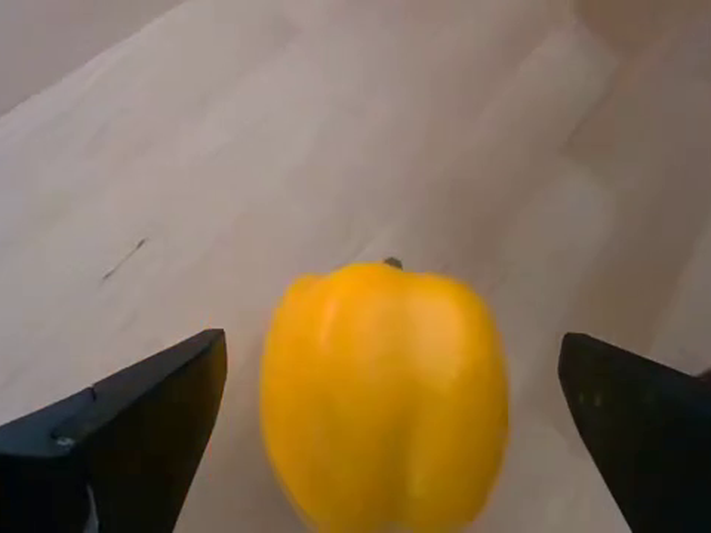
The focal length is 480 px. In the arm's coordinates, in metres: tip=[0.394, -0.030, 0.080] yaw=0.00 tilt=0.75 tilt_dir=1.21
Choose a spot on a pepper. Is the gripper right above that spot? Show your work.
Pepper: pixel (384, 393)
Spot straight below the gripper: (346, 369)
Offset right in the image ≈ 0.010 m
Offset up in the image ≈ -0.006 m
Image right, in the arm's axes = (cos(yaw), sin(yaw)) = (cos(0.00), sin(0.00)) = (1.000, 0.000)
Image up, in the arm's axes = (-sin(yaw), cos(yaw)) = (0.000, 1.000)
Move = offset right × image right + offset up × image up = 0.010 × (1.000, 0.000) + (-0.006) × (0.000, 1.000) = (0.010, -0.006) m
New position = tip + move = (0.394, -0.030) + (0.010, -0.006) = (0.404, -0.036) m
Length of the move = √(0.010² + (-0.006)²) = 0.012 m
Lined up (within 0.02 m)? 0.012 < 0.02, so yes
